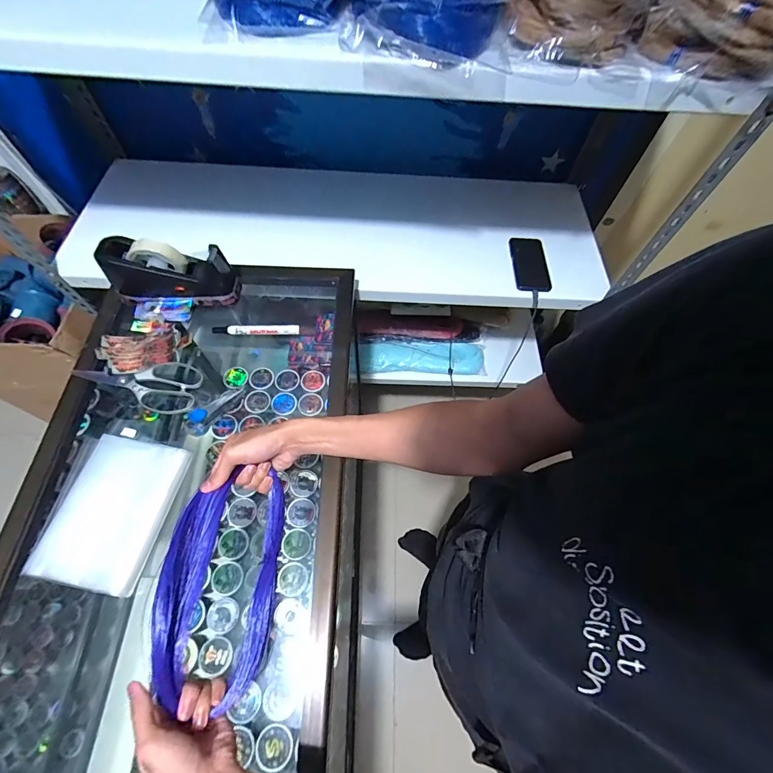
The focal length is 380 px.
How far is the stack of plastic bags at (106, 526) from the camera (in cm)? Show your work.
Opposite edges: (140, 441), (74, 587)
True size across the view ≈ 21.9 cm
Apparent size = √((140 - 74)² + (587 - 441)²) = 160 px
Depth = focal length · true size / apparent size = 380 · 21.9 / 160 = 52.0 cm
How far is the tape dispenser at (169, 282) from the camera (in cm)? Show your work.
Opposite edges: (97, 263), (238, 276)
True size across the view ≈ 24.0 cm
Apparent size = √((238 - 97)² + (276 - 263)²) = 142 px
Depth = focal length · true size / apparent size = 380 · 24.0 / 142 = 64.2 cm
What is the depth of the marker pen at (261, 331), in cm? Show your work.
Opposite edges: (212, 330), (299, 330)
True size across the view ≈ 15.1 cm
Apparent size = 299 - 212 = 87 px
Depth = focal length · true size / apparent size = 380 · 15.1 / 87 = 66.0 cm
